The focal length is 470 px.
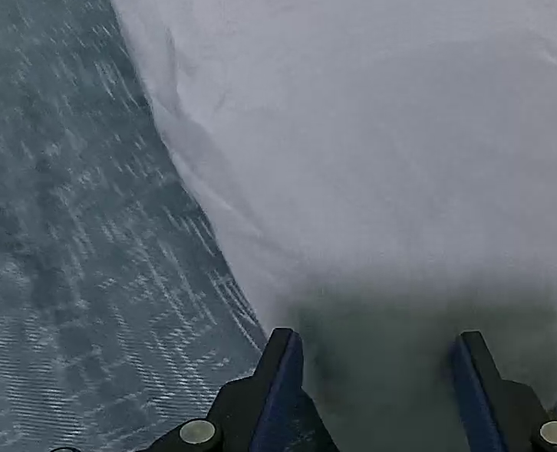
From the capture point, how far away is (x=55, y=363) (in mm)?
142

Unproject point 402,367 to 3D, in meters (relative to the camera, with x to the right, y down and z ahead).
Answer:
(0.032, 0.037, 0.120)

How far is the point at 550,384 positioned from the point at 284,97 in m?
0.115

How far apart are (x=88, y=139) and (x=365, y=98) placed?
0.389 ft

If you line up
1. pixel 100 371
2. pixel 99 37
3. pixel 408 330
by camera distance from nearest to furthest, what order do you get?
pixel 408 330, pixel 100 371, pixel 99 37

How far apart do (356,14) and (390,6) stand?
0.52 inches

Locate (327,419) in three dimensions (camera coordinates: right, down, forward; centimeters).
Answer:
(1.2, 5.4, 12.6)

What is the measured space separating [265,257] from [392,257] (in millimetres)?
34

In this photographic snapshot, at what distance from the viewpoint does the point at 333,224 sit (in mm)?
127

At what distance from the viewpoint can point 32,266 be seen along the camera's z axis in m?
0.160

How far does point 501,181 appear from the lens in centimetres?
12.6

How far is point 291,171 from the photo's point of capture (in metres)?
0.133

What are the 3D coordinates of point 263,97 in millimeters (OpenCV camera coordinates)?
(-5, -38, 142)

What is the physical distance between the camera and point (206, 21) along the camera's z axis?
0.156 meters

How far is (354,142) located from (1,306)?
13.3 cm

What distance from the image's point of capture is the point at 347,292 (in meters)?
0.123

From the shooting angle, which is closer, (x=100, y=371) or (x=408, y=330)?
(x=408, y=330)

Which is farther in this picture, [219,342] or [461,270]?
[219,342]

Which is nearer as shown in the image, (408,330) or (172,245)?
(408,330)

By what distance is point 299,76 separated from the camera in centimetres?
14.2

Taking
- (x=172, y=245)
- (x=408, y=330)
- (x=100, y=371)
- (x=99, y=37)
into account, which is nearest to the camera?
(x=408, y=330)

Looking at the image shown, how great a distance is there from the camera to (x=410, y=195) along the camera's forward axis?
12.6 cm

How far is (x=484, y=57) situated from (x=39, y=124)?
0.605 ft
